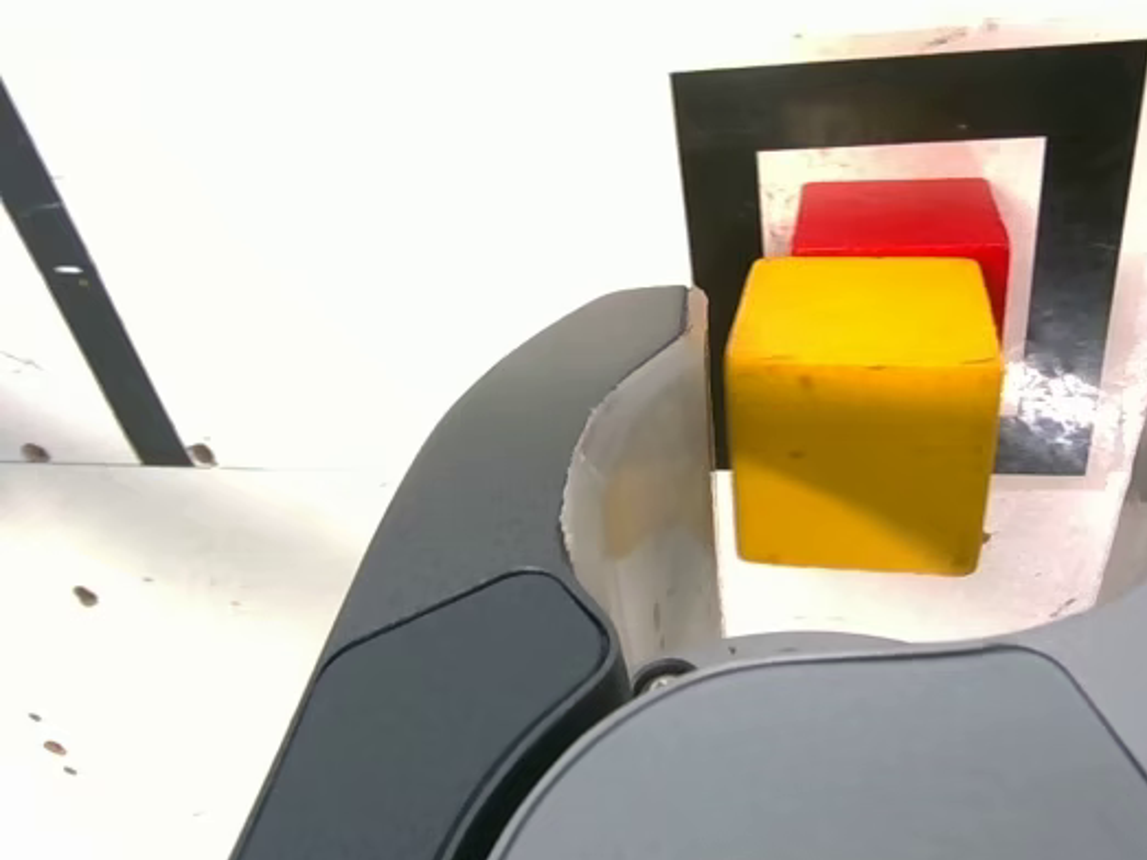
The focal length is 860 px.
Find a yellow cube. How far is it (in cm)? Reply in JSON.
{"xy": [865, 411], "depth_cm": 12.7}
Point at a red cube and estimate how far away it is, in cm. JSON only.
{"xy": [904, 211], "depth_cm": 17.3}
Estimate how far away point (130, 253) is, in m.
0.235
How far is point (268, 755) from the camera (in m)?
0.353
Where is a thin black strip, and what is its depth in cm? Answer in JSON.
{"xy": [80, 275], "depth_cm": 24.2}
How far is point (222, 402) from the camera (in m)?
0.257
